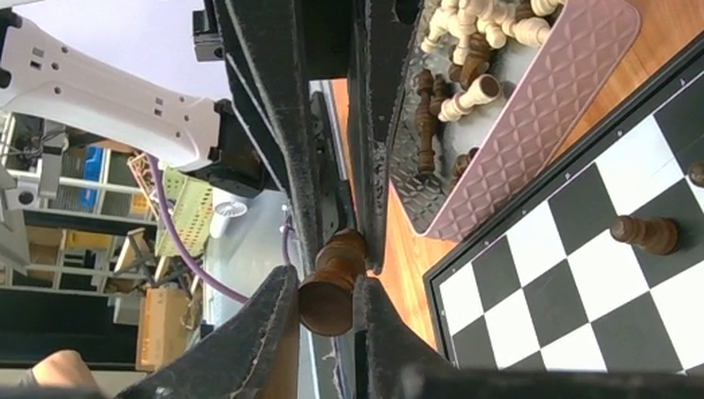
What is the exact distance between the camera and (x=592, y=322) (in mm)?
271

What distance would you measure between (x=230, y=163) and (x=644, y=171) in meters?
0.400

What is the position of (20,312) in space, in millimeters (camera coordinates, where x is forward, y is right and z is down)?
(4229, -2450, 832)

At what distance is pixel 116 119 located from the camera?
19.06 inches

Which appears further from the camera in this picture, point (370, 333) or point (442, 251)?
point (442, 251)

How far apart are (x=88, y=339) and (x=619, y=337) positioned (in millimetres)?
4596

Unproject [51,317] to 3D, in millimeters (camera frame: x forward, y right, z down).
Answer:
(4283, -2247, 882)

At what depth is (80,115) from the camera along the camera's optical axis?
46.8 centimetres

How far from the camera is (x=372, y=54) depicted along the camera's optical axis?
0.520 feet

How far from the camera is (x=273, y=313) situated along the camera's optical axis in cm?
10.8

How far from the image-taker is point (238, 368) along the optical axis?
0.269 ft

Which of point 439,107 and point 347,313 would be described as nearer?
point 347,313

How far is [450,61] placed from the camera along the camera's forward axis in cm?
42.7

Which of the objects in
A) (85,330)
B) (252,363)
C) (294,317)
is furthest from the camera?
(85,330)

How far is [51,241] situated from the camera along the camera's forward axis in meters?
4.795

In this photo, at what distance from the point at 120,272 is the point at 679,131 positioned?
13.556ft

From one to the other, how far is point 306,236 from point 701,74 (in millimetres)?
186

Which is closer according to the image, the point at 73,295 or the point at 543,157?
the point at 543,157

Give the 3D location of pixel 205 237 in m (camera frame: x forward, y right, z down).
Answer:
(1.115, -0.283, 0.074)

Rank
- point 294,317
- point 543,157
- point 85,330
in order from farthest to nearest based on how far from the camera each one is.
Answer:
point 85,330, point 543,157, point 294,317

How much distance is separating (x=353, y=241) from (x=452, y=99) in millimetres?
262

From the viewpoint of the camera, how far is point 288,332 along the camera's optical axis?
10.8 cm

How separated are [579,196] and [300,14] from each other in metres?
0.195
